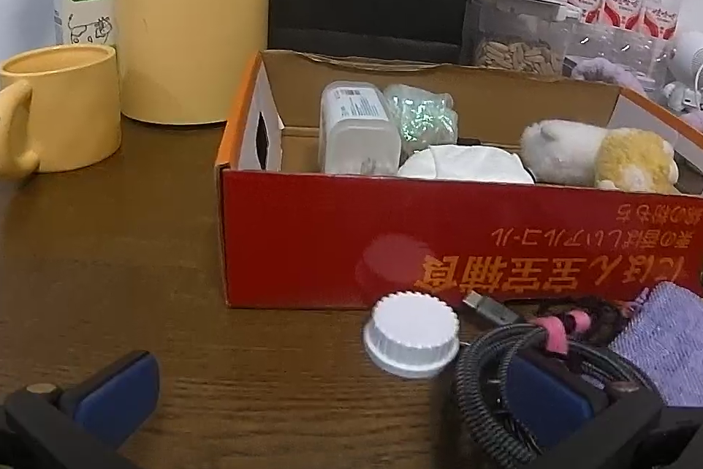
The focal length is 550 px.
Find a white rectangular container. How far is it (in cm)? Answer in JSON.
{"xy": [357, 127], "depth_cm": 29.5}
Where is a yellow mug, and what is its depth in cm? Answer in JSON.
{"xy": [56, 112], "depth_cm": 34.2}
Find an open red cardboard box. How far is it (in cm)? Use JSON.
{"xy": [483, 244], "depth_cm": 23.6}
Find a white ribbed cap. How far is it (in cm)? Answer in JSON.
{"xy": [412, 334], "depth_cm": 22.0}
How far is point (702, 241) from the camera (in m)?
0.25
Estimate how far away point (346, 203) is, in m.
0.22
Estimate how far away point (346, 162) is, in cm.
30.5
